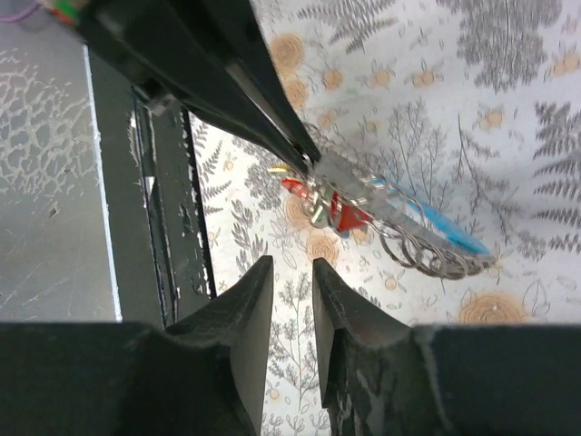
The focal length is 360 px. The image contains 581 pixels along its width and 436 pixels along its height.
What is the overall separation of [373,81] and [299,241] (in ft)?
0.501

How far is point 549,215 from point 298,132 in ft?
0.648

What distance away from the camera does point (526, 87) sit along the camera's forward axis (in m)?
0.261

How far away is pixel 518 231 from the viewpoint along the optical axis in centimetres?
25.9

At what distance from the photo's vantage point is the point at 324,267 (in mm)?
130

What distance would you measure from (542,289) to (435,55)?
0.196m

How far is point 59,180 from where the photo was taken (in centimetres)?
43.9

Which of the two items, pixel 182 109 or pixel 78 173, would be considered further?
pixel 78 173

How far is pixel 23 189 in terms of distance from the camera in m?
0.465

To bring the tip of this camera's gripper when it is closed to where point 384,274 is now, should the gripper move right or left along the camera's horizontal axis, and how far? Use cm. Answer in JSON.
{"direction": "right", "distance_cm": 7.5}

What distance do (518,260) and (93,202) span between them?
0.432 m

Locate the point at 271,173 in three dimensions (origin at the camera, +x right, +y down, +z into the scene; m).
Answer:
(-0.019, -0.042, 0.314)

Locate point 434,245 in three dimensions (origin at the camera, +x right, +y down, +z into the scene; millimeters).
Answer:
(58, 10, 146)

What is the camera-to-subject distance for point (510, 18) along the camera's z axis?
0.267 m

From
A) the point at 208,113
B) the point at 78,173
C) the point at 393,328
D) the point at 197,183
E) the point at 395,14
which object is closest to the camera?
the point at 393,328

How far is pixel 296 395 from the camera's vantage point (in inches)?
12.48

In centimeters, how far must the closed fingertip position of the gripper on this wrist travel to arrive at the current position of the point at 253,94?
8.5

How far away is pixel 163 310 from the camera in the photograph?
0.372 metres

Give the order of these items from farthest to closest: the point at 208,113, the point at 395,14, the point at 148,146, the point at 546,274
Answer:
the point at 148,146 > the point at 395,14 > the point at 546,274 > the point at 208,113

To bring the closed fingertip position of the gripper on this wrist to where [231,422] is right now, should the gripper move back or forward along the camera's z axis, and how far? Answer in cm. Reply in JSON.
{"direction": "back", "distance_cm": 8.0}

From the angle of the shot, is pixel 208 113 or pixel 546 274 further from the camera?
pixel 546 274

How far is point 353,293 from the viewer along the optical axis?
0.337ft

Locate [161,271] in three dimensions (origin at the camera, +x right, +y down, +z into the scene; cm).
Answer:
(-14.1, 5.2, 37.6)

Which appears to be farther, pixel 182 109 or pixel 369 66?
pixel 182 109

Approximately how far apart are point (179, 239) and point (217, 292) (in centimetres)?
7.1

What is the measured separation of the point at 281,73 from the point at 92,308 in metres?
0.337

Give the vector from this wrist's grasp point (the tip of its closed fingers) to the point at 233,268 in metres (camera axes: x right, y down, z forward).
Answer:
(-0.058, 0.026, 0.196)
